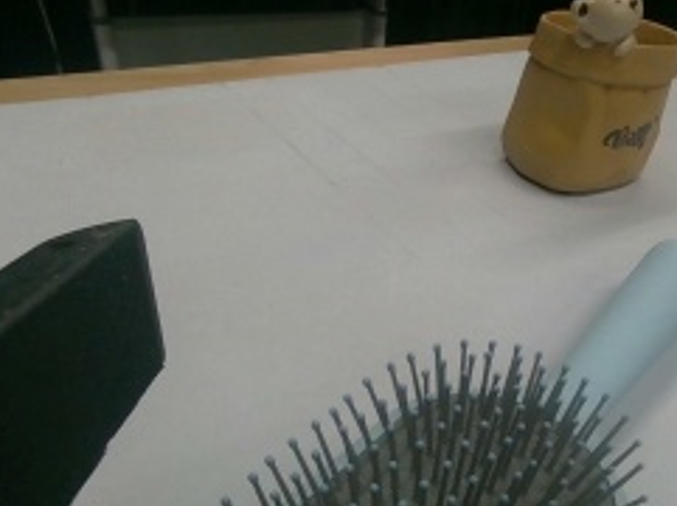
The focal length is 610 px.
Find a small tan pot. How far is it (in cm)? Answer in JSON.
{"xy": [588, 105], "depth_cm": 29.5}
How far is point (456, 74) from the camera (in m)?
0.469
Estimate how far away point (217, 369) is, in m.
0.196
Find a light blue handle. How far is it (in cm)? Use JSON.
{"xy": [667, 288], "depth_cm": 21.8}
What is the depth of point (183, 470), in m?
0.164
